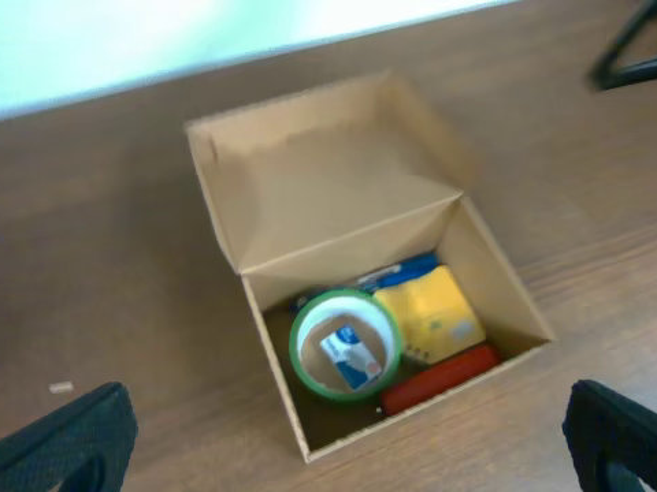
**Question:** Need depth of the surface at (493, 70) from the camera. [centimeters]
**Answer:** ~56.9 centimeters.

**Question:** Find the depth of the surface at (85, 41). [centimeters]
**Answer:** ~49.3 centimeters.

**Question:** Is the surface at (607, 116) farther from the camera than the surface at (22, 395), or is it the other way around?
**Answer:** The surface at (607, 116).

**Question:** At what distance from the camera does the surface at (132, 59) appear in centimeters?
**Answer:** ~52.8 centimeters.

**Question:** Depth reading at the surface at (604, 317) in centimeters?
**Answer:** ~41.7 centimeters.

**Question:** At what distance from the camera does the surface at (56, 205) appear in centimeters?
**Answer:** ~47.2 centimeters.

